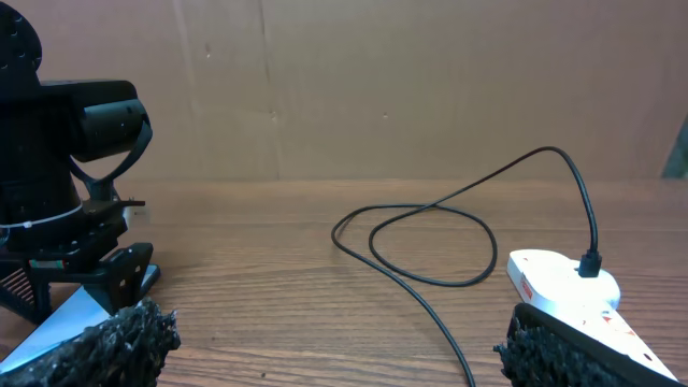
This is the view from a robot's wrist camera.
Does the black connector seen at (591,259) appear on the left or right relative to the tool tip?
Right.
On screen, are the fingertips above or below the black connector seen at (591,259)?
Below.
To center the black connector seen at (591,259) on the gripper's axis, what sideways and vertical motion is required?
21.2cm to the right; 10.3cm down.
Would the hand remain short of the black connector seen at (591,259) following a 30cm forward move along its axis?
No.
